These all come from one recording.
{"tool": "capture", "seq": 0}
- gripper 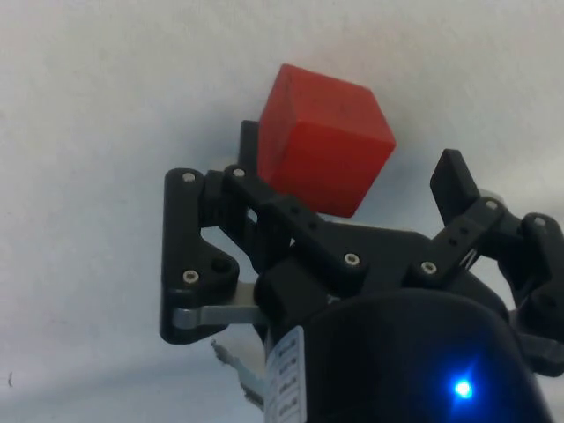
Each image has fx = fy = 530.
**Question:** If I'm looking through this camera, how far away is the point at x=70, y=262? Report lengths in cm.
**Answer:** 33.2

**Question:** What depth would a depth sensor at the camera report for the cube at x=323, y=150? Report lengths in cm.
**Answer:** 23.5

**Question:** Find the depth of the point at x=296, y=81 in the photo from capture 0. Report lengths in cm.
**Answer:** 25.0

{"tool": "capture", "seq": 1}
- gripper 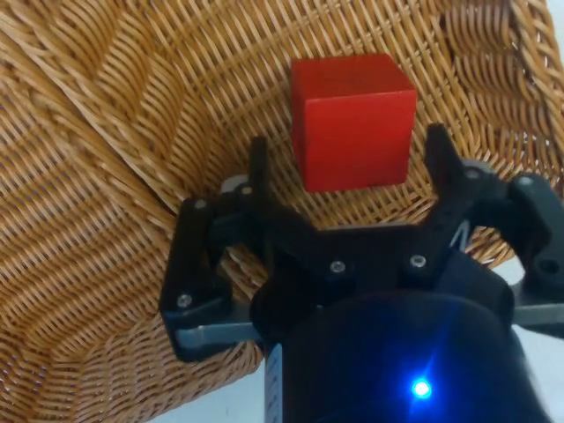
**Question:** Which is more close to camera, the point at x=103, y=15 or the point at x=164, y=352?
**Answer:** point at x=103, y=15

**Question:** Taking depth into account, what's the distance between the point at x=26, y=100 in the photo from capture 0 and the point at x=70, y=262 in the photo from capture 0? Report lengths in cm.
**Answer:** 11.2

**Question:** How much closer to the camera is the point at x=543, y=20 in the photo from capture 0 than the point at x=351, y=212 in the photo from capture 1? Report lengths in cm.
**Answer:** 7.7

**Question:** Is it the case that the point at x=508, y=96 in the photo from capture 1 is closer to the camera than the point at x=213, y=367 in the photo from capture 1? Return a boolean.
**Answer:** True

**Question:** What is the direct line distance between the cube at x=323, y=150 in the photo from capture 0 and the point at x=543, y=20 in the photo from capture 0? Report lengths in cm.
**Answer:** 13.1

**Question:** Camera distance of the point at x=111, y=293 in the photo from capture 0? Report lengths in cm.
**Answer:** 35.6

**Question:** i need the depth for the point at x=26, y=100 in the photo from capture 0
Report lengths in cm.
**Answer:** 25.6

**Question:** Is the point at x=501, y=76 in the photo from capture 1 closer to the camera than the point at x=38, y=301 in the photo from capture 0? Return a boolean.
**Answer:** True

